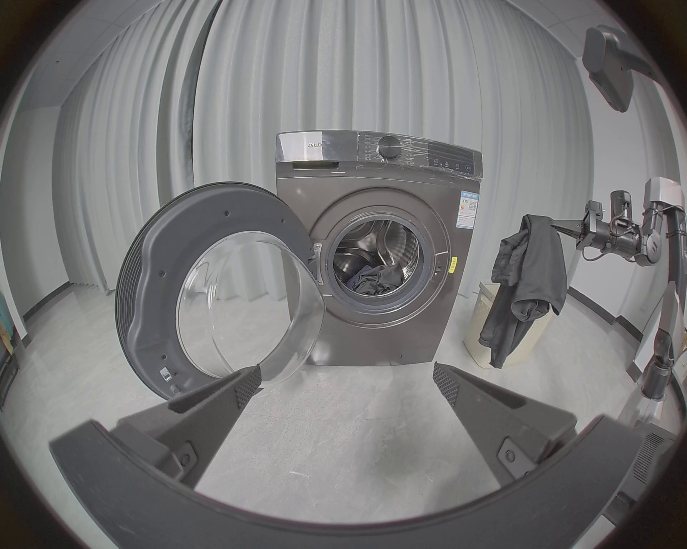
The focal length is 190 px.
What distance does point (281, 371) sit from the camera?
372 mm

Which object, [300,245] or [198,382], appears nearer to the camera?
[198,382]

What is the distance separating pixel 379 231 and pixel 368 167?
1.252 ft

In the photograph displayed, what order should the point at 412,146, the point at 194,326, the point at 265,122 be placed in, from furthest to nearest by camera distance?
the point at 265,122 → the point at 412,146 → the point at 194,326

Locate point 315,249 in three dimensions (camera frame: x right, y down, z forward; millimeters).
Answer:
(-83, -72, 543)

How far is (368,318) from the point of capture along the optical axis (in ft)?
2.10

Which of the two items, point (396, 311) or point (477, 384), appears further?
point (396, 311)

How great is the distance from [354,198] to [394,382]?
27.69 inches

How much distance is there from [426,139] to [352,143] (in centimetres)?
20.3

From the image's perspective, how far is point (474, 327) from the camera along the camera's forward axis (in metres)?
0.76

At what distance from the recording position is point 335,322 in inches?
25.15

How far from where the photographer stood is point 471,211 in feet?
1.58

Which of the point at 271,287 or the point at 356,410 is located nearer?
the point at 356,410

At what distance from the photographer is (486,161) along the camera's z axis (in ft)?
2.90

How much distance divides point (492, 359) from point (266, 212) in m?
0.68

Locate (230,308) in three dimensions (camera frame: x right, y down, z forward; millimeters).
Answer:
(-737, 229, 1086)

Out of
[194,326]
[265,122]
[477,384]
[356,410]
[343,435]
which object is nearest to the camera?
[477,384]

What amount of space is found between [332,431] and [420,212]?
0.74m

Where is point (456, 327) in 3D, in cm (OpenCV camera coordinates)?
(67.4, 32.7, 98.8)

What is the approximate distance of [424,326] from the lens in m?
0.65

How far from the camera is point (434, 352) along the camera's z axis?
721 mm

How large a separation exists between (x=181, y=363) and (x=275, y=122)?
1145 millimetres

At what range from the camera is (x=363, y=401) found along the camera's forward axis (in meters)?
0.60
